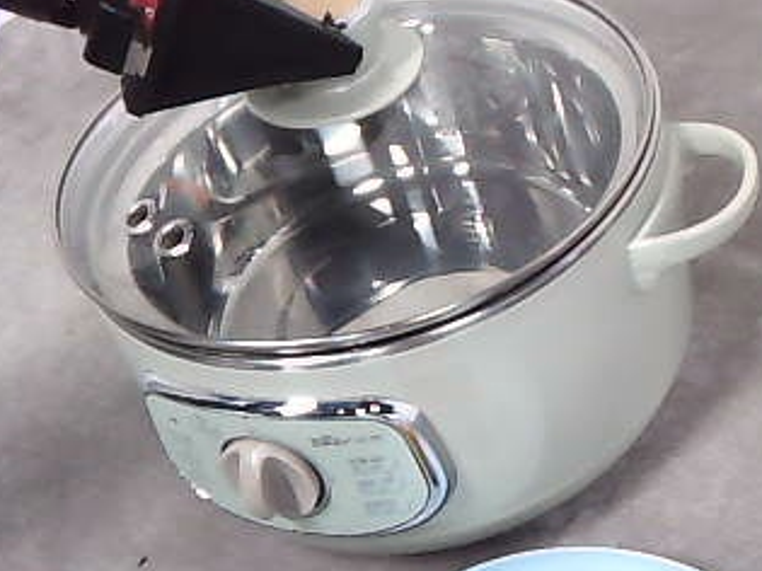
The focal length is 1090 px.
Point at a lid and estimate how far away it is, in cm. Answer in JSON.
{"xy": [354, 209], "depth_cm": 52.0}
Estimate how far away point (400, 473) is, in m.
0.385
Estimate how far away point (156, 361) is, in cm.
38.9
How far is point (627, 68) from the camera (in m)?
0.422
